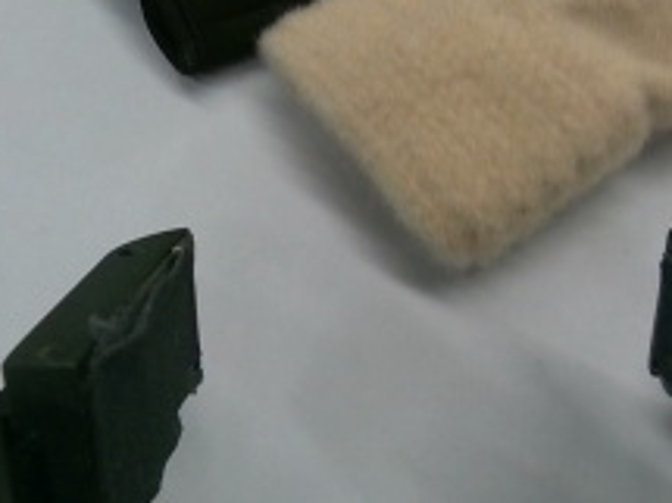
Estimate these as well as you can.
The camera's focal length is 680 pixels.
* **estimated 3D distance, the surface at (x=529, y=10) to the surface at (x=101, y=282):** 4.2 inches
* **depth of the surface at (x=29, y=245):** 6.0 inches
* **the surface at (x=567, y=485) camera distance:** 4.7 inches
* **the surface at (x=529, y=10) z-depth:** 5.5 inches
